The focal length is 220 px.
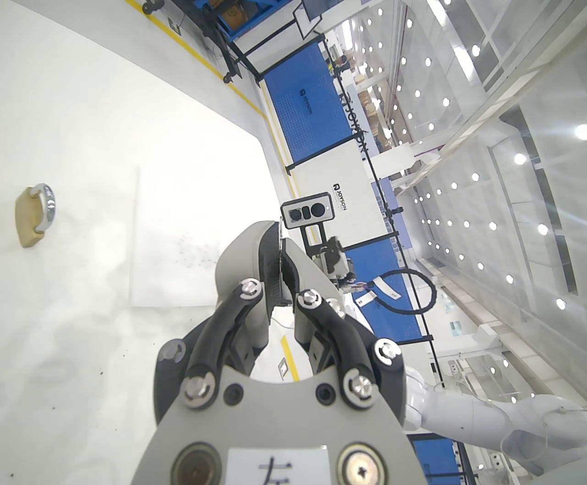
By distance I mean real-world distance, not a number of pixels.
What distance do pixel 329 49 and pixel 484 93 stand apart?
2.548 meters

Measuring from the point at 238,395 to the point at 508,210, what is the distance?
550.7cm

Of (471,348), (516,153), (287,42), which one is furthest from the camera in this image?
(471,348)

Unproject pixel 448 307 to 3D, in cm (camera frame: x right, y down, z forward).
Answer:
(361.4, 143.0, 471.5)

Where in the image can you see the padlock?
(35, 215)

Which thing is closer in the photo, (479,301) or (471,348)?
(471,348)

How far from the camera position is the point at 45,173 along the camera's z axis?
20.4cm

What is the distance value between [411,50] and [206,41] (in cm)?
413.4

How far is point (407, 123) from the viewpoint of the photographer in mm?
5117

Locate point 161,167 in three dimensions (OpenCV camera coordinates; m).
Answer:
(-0.196, -0.118, 0.341)

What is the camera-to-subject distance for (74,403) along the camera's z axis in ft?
0.589

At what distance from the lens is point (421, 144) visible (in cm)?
440.4

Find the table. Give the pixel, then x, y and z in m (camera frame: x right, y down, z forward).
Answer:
(114,115), at (-0.237, -0.176, 0.288)

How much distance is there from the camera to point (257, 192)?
0.641 meters

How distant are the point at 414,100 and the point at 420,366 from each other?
17.427ft

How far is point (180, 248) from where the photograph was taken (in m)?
0.335

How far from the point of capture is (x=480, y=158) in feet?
13.000

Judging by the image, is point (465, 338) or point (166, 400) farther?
point (465, 338)

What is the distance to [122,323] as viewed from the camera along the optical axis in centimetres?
23.7
